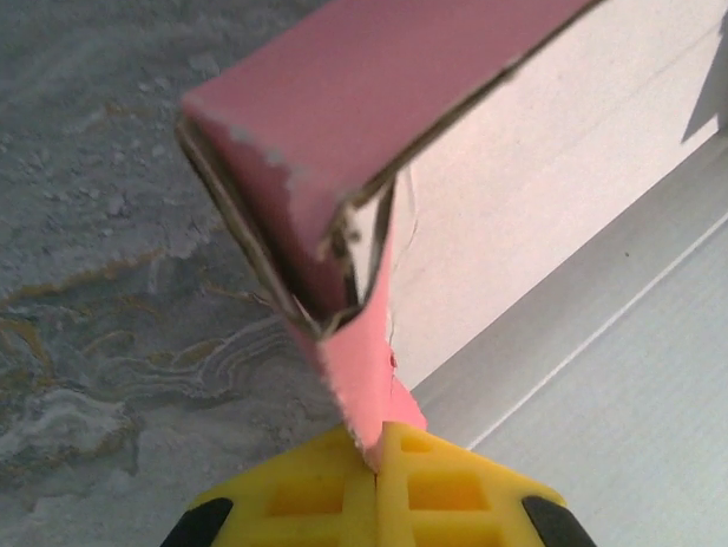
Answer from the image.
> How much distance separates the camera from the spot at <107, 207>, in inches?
around 6 inches
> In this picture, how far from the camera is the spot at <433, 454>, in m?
around 0.08 metres
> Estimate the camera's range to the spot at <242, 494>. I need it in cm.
around 6 centimetres
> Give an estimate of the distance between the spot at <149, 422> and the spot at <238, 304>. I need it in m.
around 0.05 metres
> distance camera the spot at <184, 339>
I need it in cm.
around 15 centimetres
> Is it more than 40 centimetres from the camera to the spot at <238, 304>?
nope
